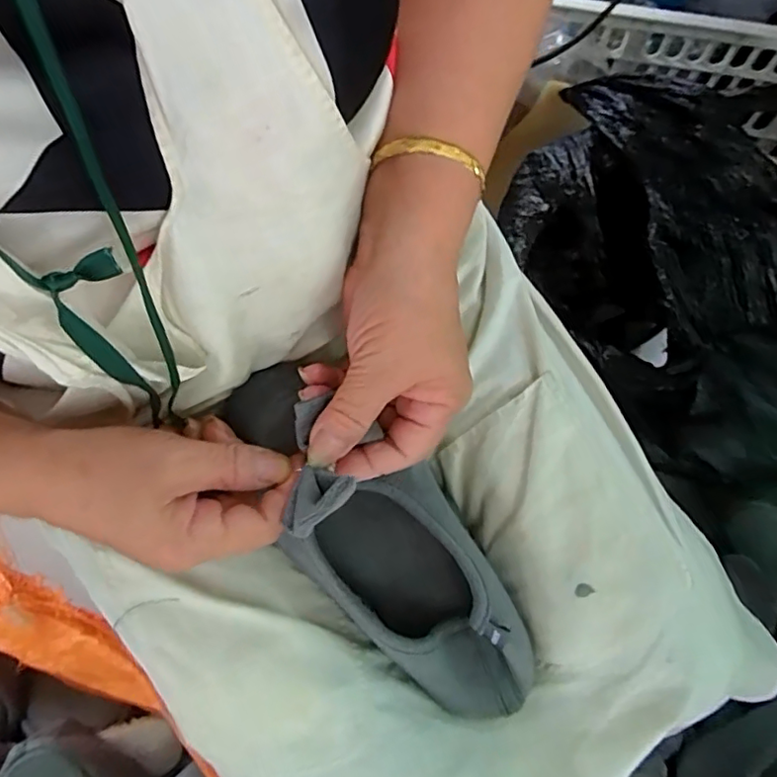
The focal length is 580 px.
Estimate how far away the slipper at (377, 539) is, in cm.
32.1
